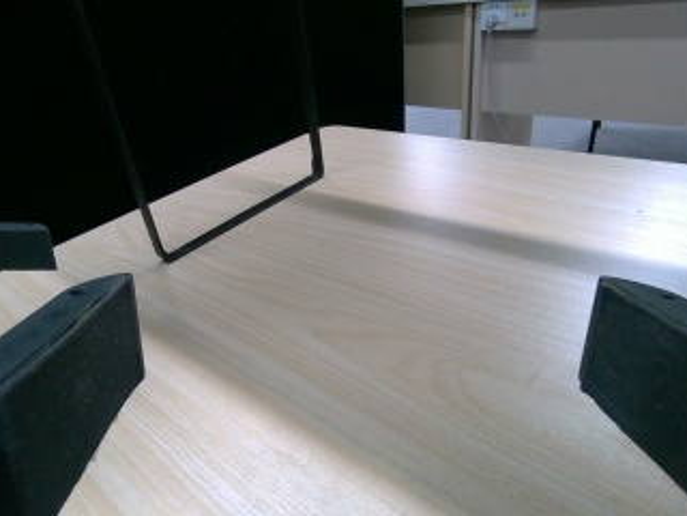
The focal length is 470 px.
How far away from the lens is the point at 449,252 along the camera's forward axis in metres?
0.35

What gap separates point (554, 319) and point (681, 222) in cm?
15.9

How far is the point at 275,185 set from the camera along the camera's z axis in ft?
1.59

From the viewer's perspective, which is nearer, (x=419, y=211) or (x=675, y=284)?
(x=675, y=284)

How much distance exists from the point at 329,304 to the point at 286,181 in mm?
226

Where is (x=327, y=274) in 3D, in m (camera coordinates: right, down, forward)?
(-0.012, 0.012, 0.335)

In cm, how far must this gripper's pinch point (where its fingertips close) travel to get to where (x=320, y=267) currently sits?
23.2

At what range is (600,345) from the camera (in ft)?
0.29

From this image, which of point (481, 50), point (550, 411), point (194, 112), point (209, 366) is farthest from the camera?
point (481, 50)

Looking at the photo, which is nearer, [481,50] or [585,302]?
[585,302]

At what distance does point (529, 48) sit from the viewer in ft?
5.00

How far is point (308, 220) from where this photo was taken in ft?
1.34

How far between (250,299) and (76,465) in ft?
0.82

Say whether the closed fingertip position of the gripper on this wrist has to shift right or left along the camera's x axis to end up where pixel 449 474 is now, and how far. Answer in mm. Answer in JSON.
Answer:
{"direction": "right", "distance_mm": 42}

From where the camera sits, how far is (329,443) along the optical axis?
0.21 m

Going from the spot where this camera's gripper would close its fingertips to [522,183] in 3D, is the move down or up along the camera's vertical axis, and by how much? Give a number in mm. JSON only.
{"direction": "up", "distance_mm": 74}

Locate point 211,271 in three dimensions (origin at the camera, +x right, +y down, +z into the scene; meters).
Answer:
(-0.101, 0.011, 0.351)

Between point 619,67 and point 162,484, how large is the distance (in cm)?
163.5

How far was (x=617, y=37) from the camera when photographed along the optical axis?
137.7cm

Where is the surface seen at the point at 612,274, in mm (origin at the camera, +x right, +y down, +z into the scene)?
(171, 10, 308)

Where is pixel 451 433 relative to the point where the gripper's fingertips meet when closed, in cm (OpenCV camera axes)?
(4.7, 7.3, 10.2)

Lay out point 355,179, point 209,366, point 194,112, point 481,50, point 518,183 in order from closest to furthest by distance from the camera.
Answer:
1. point 209,366
2. point 518,183
3. point 355,179
4. point 194,112
5. point 481,50

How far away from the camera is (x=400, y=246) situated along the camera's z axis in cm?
36.0

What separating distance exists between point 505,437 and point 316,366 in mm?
100

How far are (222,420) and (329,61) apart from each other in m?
1.15

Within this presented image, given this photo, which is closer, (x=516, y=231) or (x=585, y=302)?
(x=585, y=302)

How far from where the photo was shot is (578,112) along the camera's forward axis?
153.5 cm
